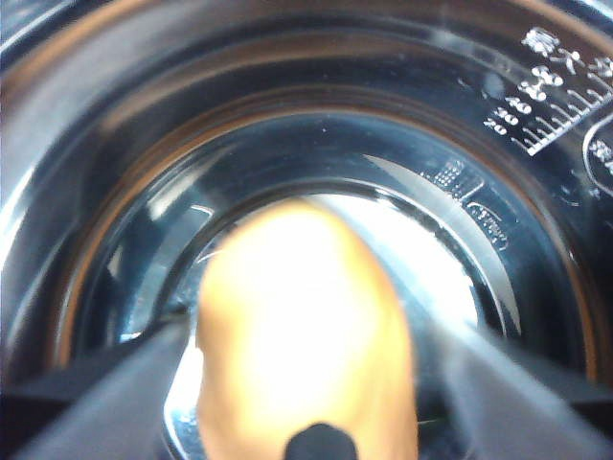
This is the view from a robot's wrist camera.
How far left or right of the fingertips is the potato at (x=302, y=327)?
=> 0.003 meters left
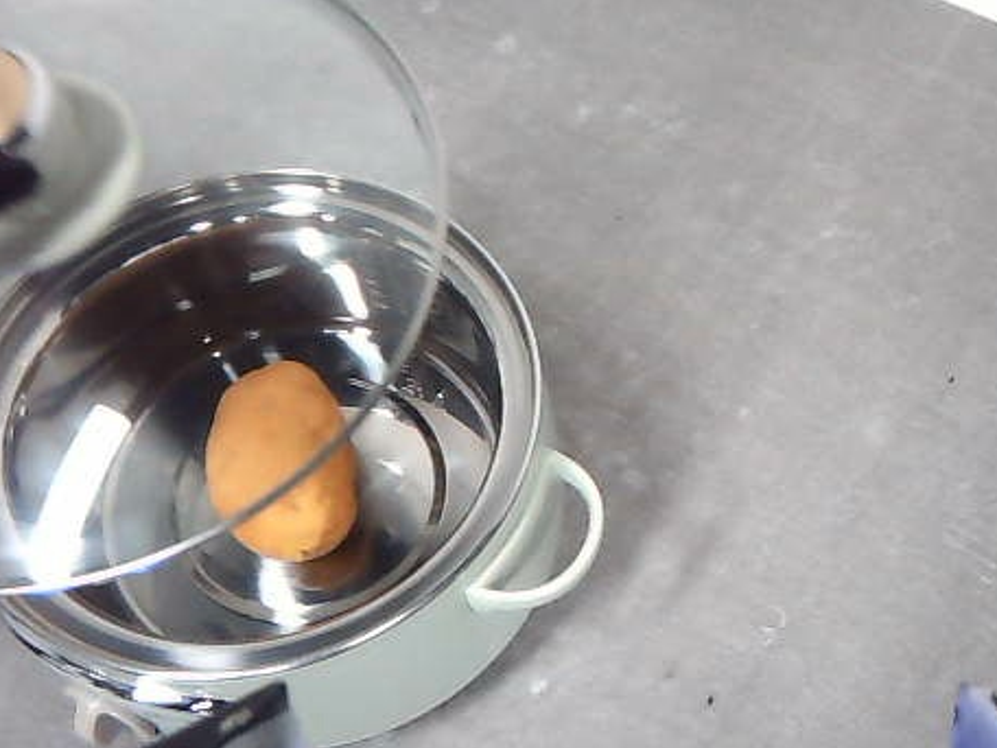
How far left or right of the fingertips is the potato at (x=283, y=460)?
=> 0.146 meters left
